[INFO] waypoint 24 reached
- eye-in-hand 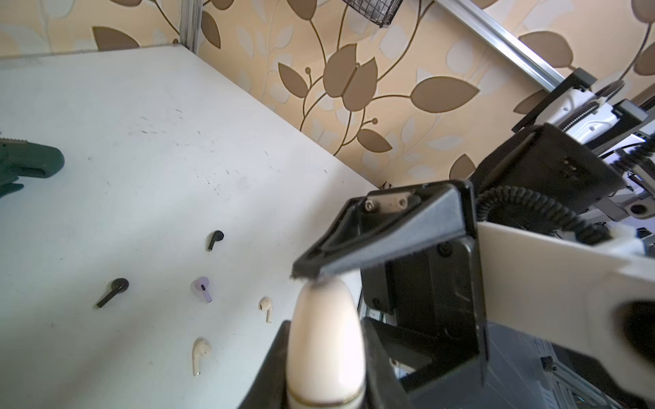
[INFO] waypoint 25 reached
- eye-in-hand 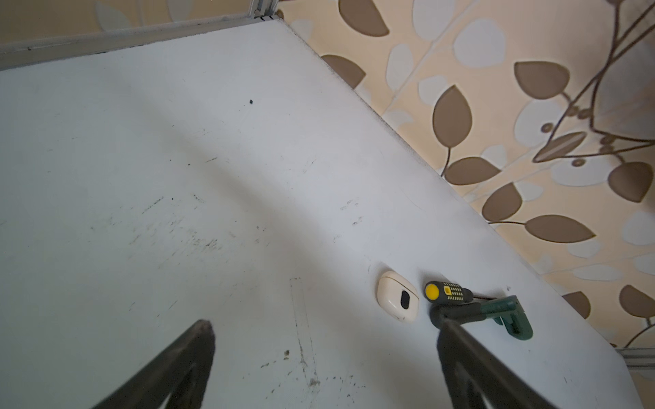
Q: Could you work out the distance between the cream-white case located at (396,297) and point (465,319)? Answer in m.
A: 0.137
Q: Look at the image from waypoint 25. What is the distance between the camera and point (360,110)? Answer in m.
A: 0.452
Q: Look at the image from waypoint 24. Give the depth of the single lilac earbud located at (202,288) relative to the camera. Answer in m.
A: 0.303
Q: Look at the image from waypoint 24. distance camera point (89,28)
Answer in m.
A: 0.474
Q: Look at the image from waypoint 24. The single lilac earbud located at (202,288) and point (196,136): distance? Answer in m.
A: 0.307
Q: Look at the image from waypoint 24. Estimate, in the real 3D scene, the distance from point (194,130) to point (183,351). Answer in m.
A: 0.388
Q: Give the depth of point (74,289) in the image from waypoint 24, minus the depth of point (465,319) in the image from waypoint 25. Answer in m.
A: -0.060
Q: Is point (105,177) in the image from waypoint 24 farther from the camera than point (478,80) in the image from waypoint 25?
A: No
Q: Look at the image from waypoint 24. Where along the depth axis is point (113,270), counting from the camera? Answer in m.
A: 0.278
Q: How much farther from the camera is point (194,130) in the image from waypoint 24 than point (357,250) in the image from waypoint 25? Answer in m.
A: 0.194
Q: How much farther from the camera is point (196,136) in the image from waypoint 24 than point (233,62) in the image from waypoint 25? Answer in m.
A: 0.148
